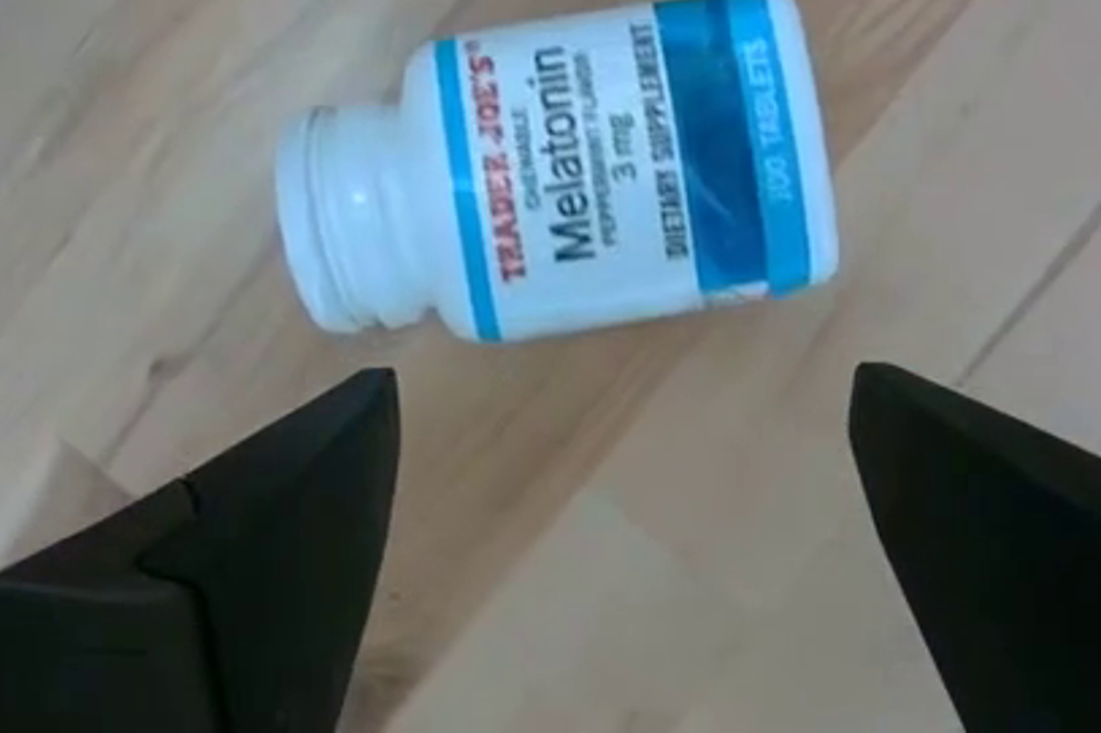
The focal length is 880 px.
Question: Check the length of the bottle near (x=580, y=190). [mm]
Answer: 83 millimeters

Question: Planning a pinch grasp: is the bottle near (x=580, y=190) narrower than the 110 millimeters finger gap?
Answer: yes

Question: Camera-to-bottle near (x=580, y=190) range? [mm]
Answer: 131 millimeters

